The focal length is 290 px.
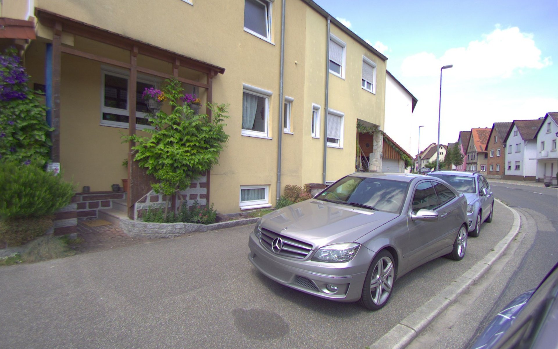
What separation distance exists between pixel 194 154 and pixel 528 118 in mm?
59464

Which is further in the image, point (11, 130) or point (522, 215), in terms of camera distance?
point (522, 215)

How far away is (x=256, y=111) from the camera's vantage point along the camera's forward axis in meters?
9.48

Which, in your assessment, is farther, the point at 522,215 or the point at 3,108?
the point at 522,215

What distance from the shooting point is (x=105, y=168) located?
6639 millimetres

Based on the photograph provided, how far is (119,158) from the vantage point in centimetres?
679

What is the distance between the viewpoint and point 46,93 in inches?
192

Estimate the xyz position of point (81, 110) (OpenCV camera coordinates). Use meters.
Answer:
(-4.21, -1.27, 6.26)

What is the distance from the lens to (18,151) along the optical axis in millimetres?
4367

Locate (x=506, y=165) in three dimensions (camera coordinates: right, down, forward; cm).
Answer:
(4163, -95, 5192)

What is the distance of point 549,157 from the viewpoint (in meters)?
37.6

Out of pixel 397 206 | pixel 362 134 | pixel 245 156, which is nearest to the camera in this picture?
pixel 397 206

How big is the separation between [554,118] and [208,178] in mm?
47900

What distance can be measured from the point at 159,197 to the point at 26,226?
7.47 feet

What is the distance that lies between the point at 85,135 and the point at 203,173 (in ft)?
8.73

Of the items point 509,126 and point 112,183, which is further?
point 509,126

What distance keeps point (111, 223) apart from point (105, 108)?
2.69 meters

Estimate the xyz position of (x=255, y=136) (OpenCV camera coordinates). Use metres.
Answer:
(-0.56, -0.95, 8.17)

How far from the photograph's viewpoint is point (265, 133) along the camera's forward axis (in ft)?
28.5

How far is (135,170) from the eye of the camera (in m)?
5.60

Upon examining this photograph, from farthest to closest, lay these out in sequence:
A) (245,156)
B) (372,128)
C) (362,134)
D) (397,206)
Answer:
(362,134) > (372,128) > (245,156) > (397,206)

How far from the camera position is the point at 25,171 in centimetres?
384

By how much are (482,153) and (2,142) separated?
8165cm
